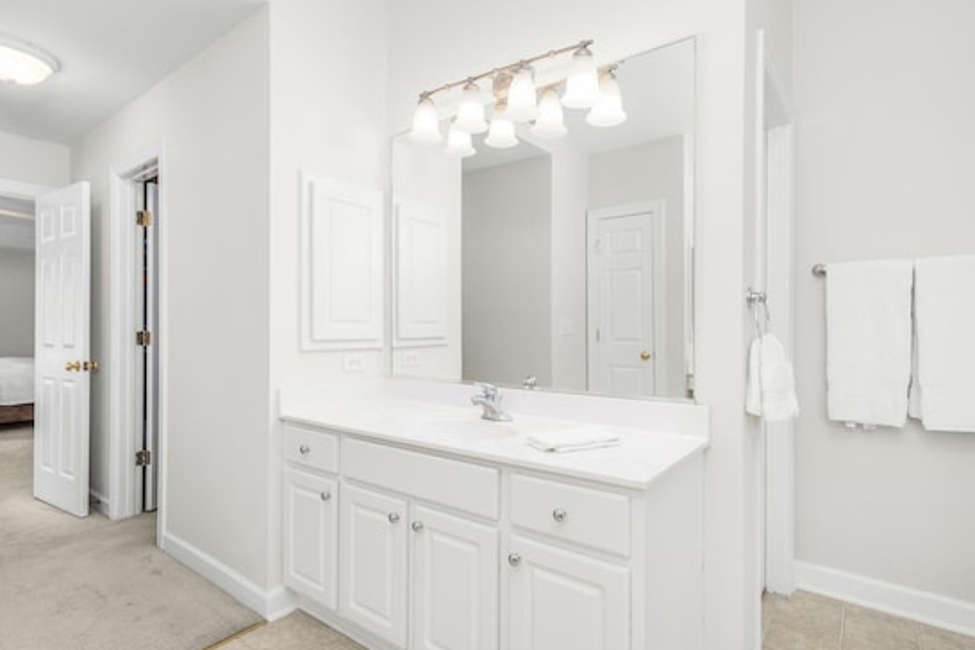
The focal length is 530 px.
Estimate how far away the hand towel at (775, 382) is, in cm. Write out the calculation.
Edges: (771, 333), (771, 421)
Real size ≈ 27.8 cm
Apparent size = 421 - 333 = 88 px
Depth = focal length * real size / apparent size = 530 * 27.8 / 88 = 167.4 cm
